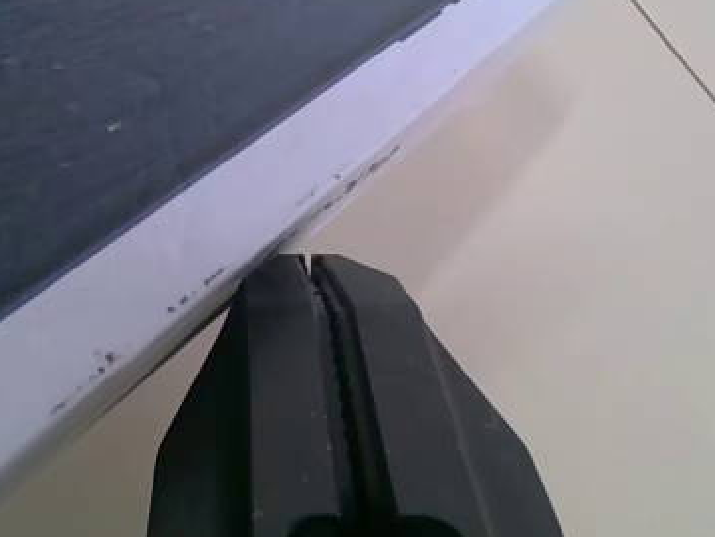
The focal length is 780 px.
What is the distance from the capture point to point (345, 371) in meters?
0.073

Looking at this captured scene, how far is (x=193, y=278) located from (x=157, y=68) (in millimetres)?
27

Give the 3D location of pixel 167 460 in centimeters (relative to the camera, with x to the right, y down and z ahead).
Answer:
(-1.6, 1.6, 6.6)

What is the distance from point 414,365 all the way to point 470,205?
0.107m

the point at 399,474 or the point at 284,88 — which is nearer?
the point at 399,474

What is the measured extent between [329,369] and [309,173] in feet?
0.083

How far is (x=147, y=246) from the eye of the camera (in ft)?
0.250

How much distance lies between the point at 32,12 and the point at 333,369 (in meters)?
0.052

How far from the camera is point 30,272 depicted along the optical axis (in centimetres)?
7.0

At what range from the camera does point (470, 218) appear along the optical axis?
0.174 meters

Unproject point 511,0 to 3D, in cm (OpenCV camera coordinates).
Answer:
(2.4, -4.2, 12.5)

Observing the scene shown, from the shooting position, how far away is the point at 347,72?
0.101m

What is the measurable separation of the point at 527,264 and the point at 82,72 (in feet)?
0.395

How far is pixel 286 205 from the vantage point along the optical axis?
8.7cm

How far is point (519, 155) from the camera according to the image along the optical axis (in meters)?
0.193

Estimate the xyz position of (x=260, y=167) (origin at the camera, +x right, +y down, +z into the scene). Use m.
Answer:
(-0.011, -0.011, 0.087)

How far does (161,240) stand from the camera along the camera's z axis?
0.077 meters

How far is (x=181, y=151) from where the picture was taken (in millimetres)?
83

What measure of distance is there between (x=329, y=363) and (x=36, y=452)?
28 mm

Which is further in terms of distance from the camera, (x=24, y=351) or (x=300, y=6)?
(x=300, y=6)

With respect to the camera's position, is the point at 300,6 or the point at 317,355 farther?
the point at 300,6
